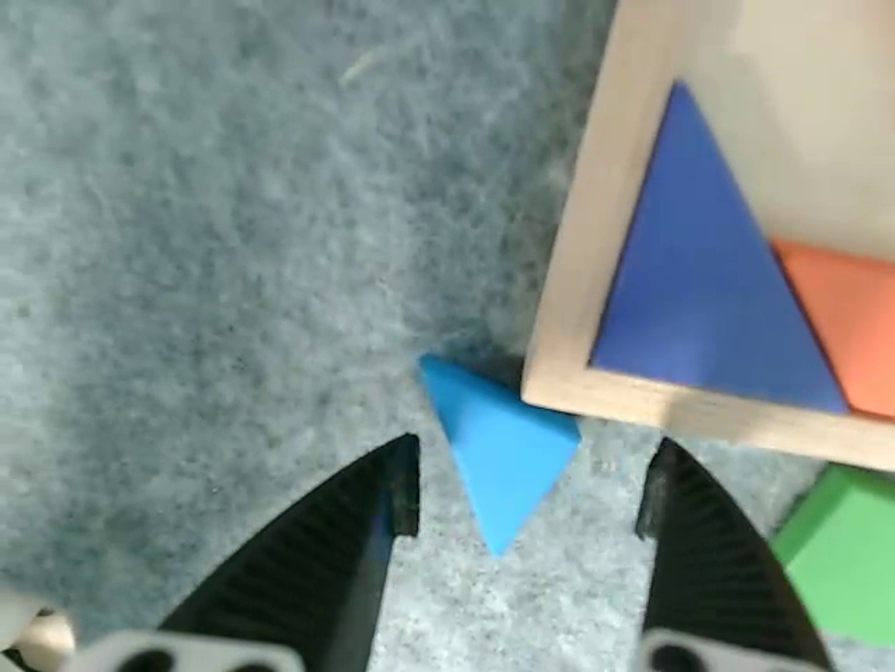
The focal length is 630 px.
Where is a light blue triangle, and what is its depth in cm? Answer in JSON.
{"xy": [513, 447], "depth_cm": 12.2}
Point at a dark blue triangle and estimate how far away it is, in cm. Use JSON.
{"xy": [704, 314], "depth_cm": 10.8}
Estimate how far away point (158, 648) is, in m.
0.071
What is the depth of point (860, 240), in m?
0.109
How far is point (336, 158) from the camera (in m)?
0.108
